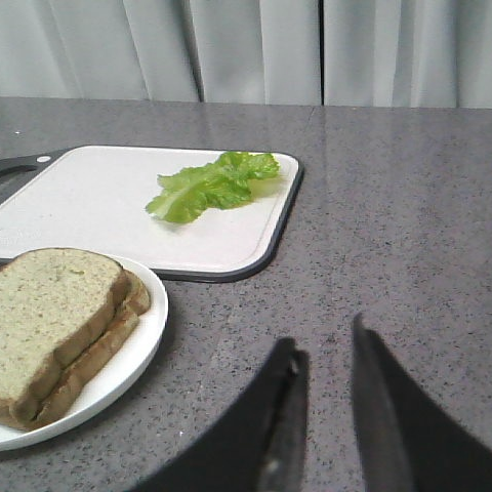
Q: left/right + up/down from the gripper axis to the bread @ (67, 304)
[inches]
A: Left by 7.1 inches, then down by 4.0 inches.
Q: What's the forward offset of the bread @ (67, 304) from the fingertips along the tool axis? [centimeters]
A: 21.8 centimeters.
